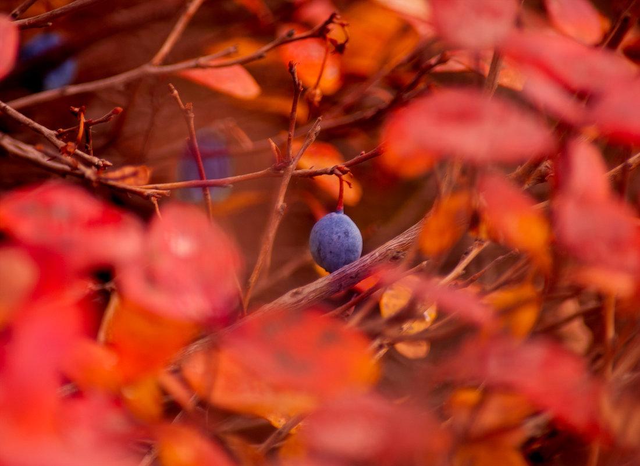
> What's the length of the vector from the blurred red leaf seen at (462, 131) to the brown branch seen at (170, 67)? I need it in metres. Round it. Reply in plain English.
Estimated: 0.08 m.
> Of the brown branch seen at (170, 67) and the yellow leaf seen at (446, 224), which sits deeper in the scene? Reply in plain English.
The brown branch is further.
> I'd like the distance from the camera to the spot at (338, 382). I need it in metres. Round it. Reply in plain English.
Roughly 0.09 m.
